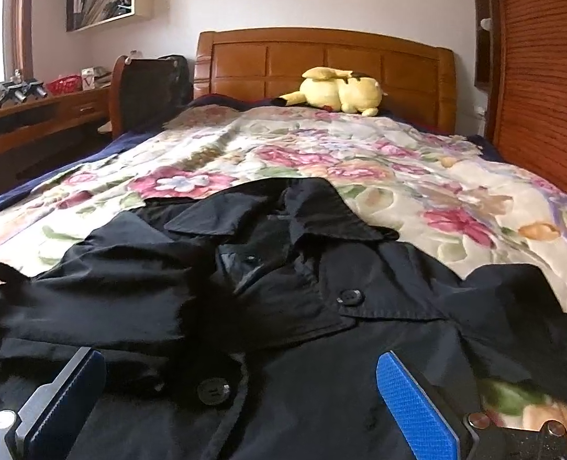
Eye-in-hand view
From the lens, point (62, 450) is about 6 cm away.
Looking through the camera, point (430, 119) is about 156 cm away.
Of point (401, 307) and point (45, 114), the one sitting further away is point (45, 114).
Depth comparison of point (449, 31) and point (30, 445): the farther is point (449, 31).
